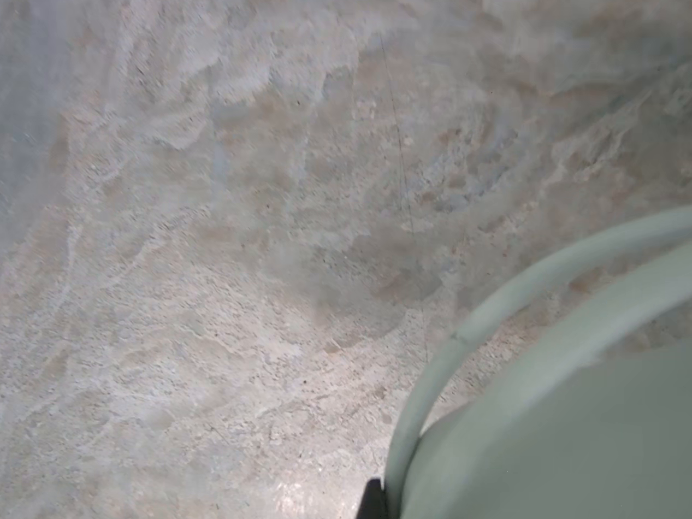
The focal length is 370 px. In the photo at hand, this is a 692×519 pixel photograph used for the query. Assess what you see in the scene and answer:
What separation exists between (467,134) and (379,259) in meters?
0.080

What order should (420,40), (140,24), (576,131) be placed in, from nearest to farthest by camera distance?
(576,131) < (420,40) < (140,24)

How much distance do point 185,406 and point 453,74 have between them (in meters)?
0.232

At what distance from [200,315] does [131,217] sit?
0.074 meters

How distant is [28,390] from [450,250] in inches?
10.70

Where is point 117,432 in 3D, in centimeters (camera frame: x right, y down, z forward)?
(-13.4, 9.7, 23.1)

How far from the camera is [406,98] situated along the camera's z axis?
0.688ft

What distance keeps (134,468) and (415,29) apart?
288 mm

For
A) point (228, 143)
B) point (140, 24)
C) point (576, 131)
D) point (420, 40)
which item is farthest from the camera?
point (140, 24)

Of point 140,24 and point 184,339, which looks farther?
point 140,24

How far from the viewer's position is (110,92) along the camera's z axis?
26.3 centimetres

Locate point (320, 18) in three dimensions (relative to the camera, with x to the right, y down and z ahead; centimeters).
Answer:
(-1.3, -13.2, 23.0)

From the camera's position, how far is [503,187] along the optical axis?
0.620 ft

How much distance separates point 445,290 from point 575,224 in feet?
0.242

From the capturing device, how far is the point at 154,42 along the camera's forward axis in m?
0.259

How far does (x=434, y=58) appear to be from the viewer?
0.208 m

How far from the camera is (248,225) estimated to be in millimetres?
225

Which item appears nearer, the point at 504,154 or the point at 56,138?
the point at 504,154

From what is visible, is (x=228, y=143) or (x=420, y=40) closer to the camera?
(x=420, y=40)

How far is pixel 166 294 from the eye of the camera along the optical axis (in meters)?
0.234

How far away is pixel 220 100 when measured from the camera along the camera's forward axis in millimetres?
241

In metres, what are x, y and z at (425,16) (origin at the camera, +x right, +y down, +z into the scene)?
(0.046, -0.128, 0.213)

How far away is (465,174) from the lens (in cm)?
19.5
